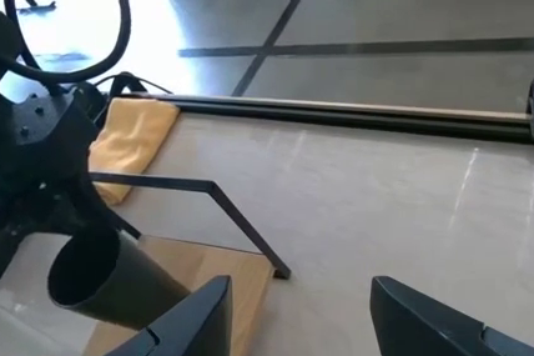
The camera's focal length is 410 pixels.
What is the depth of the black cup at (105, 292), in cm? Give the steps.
Physical size ≈ 6.5 cm
Endpoints: (86, 314), (141, 253)
Apparent size = √((141 − 86)² + (314 − 253)²) = 82 px
Distance = focal length × physical size ÷ apparent size = 410 × 6.5 ÷ 82 = 32.5 cm
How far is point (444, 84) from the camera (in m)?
1.687
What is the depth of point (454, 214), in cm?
42.4
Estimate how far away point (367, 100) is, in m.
1.804
